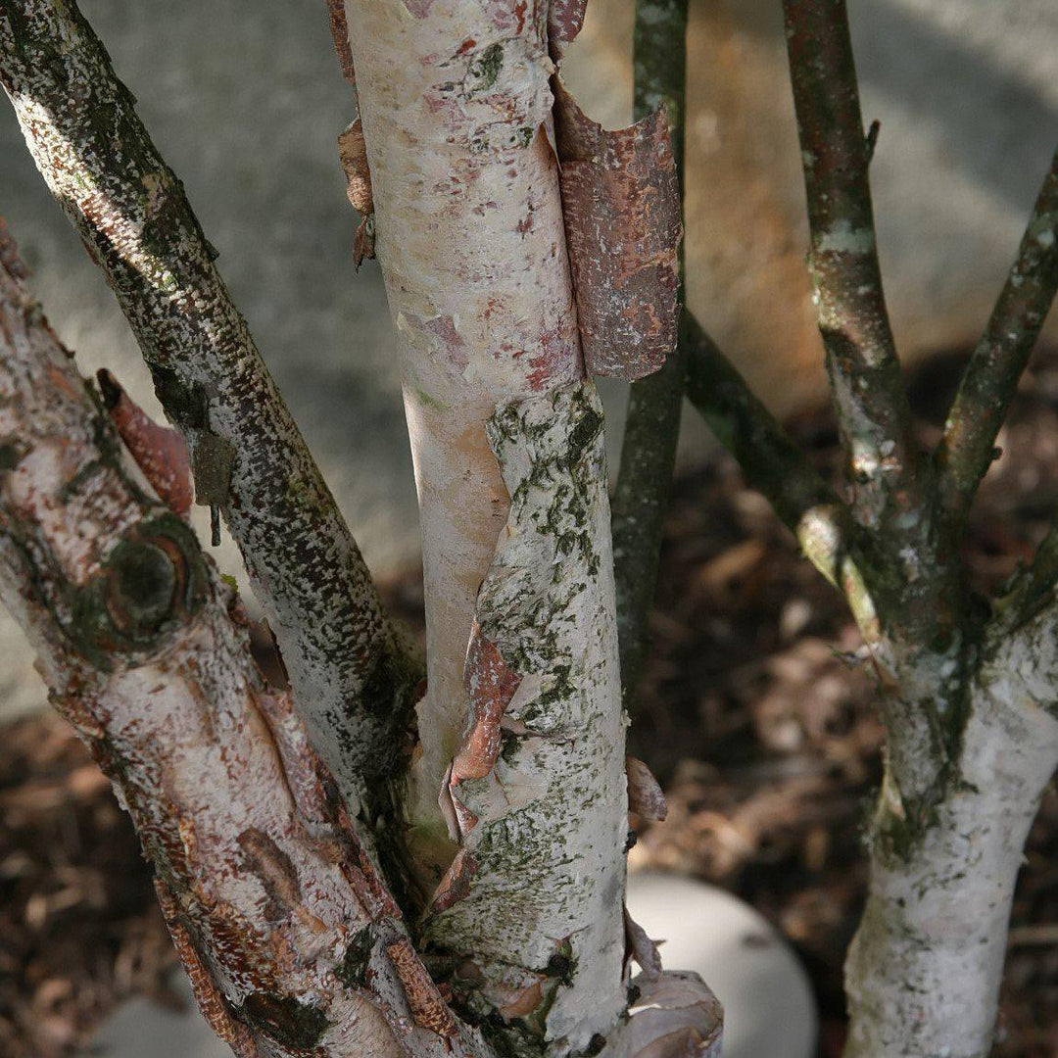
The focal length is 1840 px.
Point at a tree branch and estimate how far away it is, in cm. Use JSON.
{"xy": [776, 467], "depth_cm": 86.1}
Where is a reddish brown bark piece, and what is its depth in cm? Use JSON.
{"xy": [620, 238], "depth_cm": 59.8}
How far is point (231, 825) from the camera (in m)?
0.595
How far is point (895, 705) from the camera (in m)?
0.812
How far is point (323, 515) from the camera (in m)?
0.717
